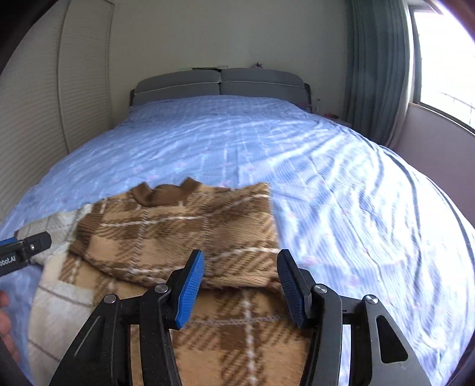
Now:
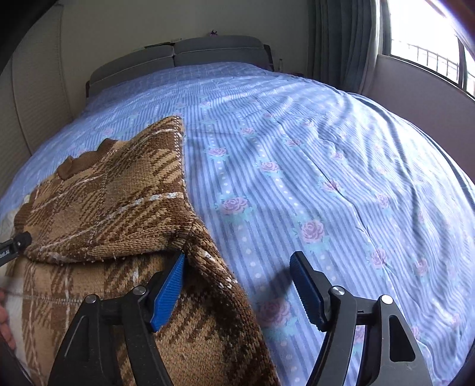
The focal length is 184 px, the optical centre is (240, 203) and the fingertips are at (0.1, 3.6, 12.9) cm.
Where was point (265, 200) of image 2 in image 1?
[327, 259]
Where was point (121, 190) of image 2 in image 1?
[233, 237]
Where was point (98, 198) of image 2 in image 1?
[204, 239]
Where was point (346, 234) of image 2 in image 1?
[371, 284]
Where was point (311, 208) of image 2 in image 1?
[352, 267]
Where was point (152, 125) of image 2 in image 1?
[250, 187]
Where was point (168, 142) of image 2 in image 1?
[267, 207]
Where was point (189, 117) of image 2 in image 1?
[261, 172]
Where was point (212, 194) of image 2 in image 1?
[294, 251]
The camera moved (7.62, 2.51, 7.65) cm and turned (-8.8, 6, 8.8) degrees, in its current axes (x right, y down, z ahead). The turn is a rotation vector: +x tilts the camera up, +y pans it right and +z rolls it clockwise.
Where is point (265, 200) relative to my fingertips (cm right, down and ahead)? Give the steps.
In image 1: (327, 259)
Lens distortion: too large to triangulate
Depth ≈ 15.5 cm
Right of the camera = (x − centre x) × depth / focal length = (265 − 240) × 15.5 / 184 = 2.1 cm
Down from the camera = (y − centre y) × depth / focal length = (200 − 203) × 15.5 / 184 = -0.3 cm
From the fingertips = (right, down, depth) − fingertips = (2.1, -0.3, 15.5) − (0.1, 3.6, 12.9) = (2.0, -3.9, 2.6) cm
Between the fingers? no
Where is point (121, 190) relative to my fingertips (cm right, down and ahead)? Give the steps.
In image 1: (233, 237)
Lens distortion: too large to triangulate
Depth ≈ 13.3 cm
Right of the camera ≈ -10.2 cm
Down from the camera ≈ -1.1 cm
From the fingertips = (right, down, depth) − fingertips = (-10.2, -1.1, 13.3) − (0.1, 3.6, 12.9) = (-10.3, -4.7, 0.4) cm
Between the fingers? no
